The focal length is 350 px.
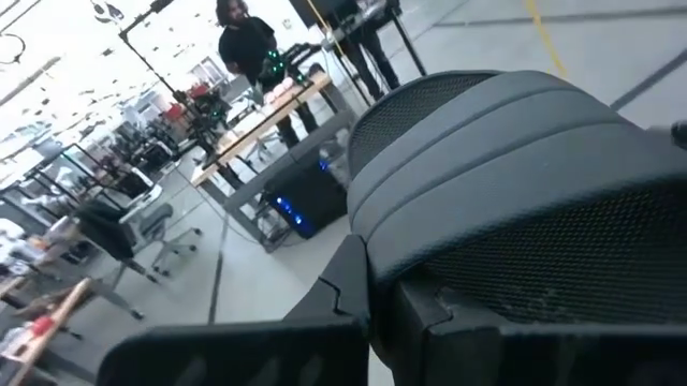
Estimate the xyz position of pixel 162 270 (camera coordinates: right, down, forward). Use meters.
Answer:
(-2.057, 0.833, 3.865)

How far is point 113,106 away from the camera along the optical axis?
13.241 feet

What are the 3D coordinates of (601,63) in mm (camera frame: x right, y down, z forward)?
(1682, -875, 2265)

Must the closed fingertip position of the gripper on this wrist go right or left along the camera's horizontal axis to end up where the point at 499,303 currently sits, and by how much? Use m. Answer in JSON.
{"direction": "right", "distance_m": 0.041}

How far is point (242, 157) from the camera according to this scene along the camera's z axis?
317.5 cm

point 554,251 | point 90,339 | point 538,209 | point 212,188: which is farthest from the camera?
point 90,339

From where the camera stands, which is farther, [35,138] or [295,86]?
[35,138]

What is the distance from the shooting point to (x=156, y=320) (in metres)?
3.095

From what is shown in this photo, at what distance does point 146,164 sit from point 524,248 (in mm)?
4888

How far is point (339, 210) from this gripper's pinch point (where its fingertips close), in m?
2.584

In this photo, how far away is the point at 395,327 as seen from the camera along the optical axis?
0.265 ft

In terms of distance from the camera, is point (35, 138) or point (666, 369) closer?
point (666, 369)

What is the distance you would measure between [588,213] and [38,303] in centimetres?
306.2

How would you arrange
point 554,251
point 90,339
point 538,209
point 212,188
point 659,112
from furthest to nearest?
1. point 90,339
2. point 212,188
3. point 659,112
4. point 554,251
5. point 538,209

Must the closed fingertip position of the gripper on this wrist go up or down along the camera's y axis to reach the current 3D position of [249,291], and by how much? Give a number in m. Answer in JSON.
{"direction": "down", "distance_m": 0.695}

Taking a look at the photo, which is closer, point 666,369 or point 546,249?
point 666,369

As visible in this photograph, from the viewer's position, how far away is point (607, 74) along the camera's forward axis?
2.159 m

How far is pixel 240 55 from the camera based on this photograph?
293.0cm

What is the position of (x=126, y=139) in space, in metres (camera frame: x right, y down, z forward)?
(-2.665, -0.683, 4.169)

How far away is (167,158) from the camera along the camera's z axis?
4338mm

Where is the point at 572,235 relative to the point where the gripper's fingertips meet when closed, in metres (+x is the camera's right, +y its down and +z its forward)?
(0.068, -0.006, 0.009)

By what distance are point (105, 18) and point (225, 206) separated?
2762 millimetres

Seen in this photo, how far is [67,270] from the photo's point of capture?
3.043m

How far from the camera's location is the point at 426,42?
13.989 ft

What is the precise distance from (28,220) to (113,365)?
15.715ft

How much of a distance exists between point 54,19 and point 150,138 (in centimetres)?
146.0

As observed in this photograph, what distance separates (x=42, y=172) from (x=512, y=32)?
5.103 meters
